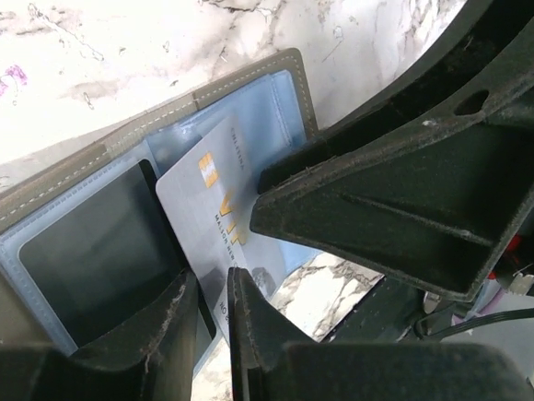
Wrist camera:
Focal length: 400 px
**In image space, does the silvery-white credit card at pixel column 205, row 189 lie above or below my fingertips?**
above

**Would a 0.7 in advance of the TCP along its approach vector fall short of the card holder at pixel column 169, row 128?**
yes

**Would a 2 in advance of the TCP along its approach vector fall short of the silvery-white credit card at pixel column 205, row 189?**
no

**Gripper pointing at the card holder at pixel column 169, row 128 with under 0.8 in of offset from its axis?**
no

